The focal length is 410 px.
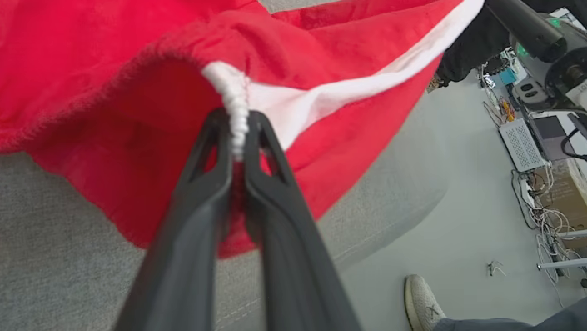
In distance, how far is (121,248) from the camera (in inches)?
7.08

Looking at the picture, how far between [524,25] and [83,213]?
0.281 m

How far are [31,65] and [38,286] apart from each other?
8.5cm

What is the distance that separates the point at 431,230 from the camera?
54.28 inches

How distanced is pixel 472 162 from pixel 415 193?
1.737 m

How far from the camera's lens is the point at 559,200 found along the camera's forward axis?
2811 mm

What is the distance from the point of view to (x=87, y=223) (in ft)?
0.550

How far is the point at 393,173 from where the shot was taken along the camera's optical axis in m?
0.443

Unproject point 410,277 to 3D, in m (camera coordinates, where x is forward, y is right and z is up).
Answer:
(1.122, 0.284, -0.272)

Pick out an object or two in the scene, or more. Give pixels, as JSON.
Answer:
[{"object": "garment", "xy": [67, 7]}]

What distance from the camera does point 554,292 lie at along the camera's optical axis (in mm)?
2438

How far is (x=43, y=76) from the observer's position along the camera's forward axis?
13.9 cm

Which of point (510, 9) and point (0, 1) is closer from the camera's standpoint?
point (0, 1)

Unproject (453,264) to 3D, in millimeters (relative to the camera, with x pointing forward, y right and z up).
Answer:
(1418, 487, -301)

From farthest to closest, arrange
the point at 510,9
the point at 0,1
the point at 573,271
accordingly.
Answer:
the point at 573,271 > the point at 510,9 > the point at 0,1

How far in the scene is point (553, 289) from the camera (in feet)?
8.003

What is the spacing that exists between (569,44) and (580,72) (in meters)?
0.019

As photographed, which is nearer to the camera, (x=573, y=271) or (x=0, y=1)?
(x=0, y=1)
